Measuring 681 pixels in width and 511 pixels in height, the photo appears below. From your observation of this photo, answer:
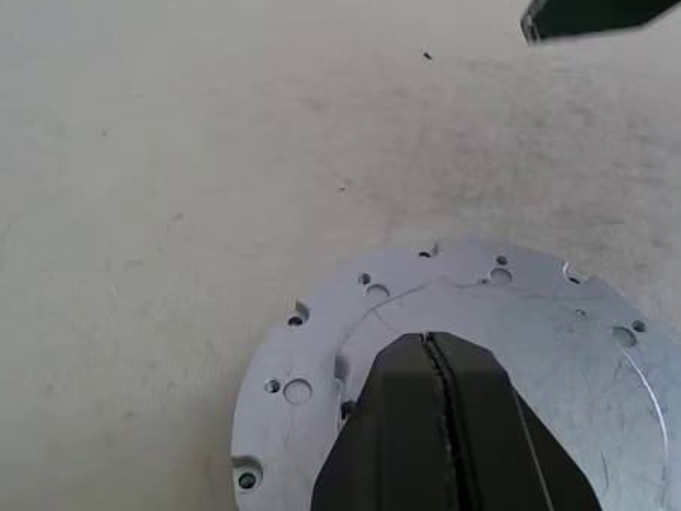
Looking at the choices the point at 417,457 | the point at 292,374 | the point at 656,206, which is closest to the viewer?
the point at 417,457

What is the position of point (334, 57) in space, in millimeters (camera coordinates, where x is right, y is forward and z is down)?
(-2, 238, -77)

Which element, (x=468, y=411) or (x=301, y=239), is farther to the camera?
(x=301, y=239)

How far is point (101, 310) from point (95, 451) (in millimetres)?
39

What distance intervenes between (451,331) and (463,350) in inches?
1.14

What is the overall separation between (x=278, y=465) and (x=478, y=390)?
0.142ft

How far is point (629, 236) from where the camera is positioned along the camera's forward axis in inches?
7.36

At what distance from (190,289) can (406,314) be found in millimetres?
72

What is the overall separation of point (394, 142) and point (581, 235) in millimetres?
69

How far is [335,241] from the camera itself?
18.0 cm

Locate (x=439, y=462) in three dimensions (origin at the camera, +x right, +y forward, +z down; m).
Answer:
(0.011, 0.062, 0.022)

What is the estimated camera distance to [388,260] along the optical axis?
0.13 metres

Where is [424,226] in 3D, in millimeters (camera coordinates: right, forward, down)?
(26, 185, -9)

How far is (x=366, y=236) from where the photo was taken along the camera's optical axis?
0.18 metres

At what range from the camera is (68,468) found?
13.1cm

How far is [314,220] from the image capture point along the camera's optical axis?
0.607 ft

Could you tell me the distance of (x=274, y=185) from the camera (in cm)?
19.3

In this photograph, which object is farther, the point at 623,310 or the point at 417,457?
the point at 623,310

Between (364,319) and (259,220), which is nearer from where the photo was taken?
(364,319)

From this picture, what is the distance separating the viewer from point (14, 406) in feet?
0.46

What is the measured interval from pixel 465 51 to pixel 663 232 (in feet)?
0.35

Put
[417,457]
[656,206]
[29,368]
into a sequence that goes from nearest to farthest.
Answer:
[417,457] < [29,368] < [656,206]

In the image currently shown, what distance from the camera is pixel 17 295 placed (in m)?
0.16
